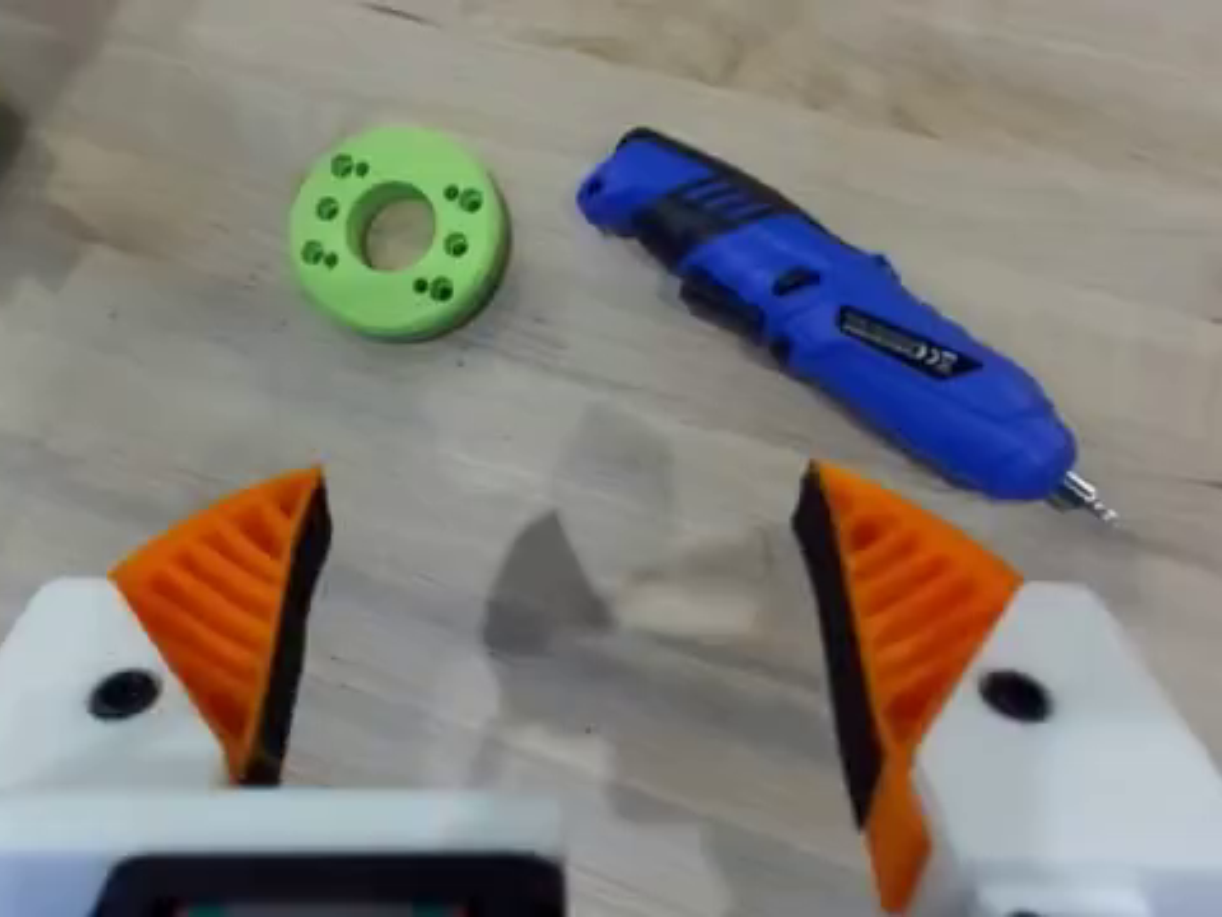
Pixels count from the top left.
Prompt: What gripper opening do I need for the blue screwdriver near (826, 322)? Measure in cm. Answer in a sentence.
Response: I'd say 4.9 cm.

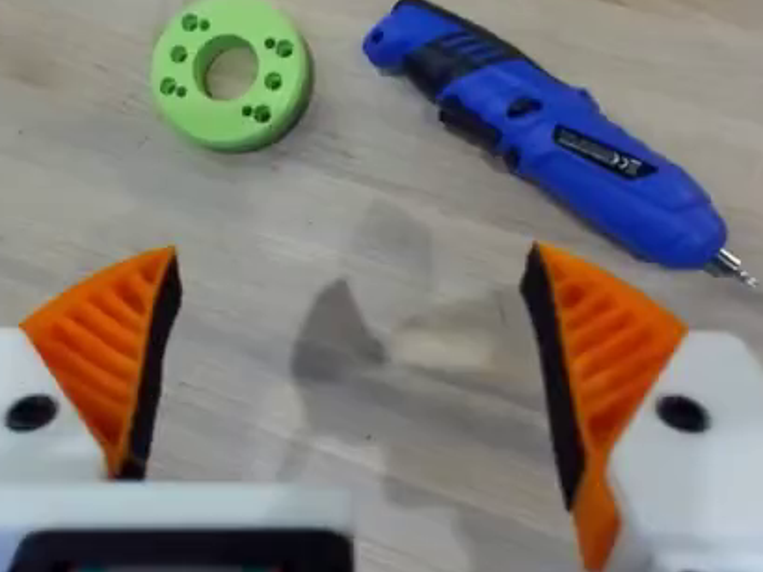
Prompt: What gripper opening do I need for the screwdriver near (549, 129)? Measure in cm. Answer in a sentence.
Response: I'd say 4.9 cm.

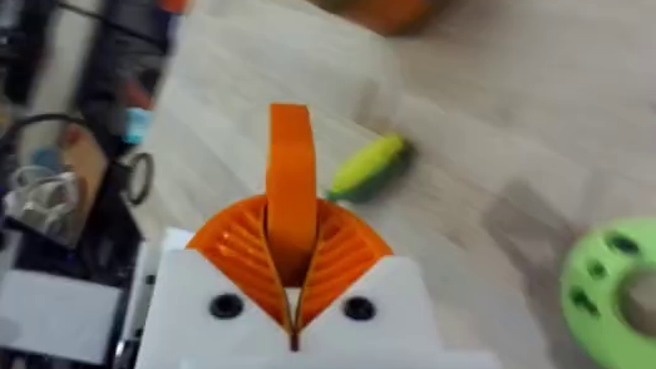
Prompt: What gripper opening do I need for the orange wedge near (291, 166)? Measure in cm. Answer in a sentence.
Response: I'd say 1.7 cm.

